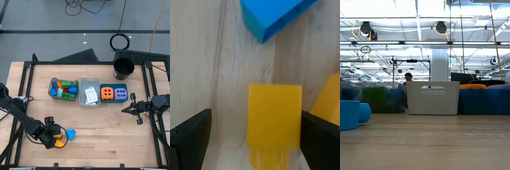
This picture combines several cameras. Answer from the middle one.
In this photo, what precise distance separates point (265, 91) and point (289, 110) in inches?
0.73

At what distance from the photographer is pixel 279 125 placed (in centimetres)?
9.6

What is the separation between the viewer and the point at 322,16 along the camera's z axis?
135 millimetres

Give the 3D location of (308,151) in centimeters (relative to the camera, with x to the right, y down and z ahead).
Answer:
(2.9, 3.7, 8.9)

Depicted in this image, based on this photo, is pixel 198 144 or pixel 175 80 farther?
pixel 175 80

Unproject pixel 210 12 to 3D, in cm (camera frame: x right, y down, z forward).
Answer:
(-3.8, -6.2, 12.8)

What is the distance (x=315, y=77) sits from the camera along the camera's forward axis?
0.440 feet

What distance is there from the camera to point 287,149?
9.6cm

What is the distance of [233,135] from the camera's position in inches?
5.05

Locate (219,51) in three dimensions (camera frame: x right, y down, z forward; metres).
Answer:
(-0.030, -0.028, 0.128)

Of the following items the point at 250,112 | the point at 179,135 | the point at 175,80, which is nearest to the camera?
the point at 179,135

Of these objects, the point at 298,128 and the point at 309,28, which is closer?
the point at 298,128

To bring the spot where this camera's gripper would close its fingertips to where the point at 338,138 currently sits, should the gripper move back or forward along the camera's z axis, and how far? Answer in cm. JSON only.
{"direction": "back", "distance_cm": 4.3}

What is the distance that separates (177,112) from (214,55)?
58 millimetres

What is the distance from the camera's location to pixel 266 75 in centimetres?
13.1

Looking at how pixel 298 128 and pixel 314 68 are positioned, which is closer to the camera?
pixel 298 128

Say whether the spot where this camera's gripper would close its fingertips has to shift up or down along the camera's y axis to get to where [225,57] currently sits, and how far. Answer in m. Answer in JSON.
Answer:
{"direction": "up", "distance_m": 0.044}

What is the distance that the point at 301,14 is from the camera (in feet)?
0.423

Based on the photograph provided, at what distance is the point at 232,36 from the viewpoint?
0.129m

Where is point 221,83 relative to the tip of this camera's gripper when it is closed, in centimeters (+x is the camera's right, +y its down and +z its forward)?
(-2.5, -2.1, 1.8)

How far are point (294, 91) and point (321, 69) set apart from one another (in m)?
0.052

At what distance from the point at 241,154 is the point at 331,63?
0.350ft

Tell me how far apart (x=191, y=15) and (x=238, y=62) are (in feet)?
0.186

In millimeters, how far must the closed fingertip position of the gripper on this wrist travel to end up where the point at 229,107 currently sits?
26

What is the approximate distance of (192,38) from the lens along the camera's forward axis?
0.126m

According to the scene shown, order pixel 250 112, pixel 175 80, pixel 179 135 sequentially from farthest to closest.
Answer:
pixel 175 80, pixel 250 112, pixel 179 135

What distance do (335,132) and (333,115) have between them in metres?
0.033
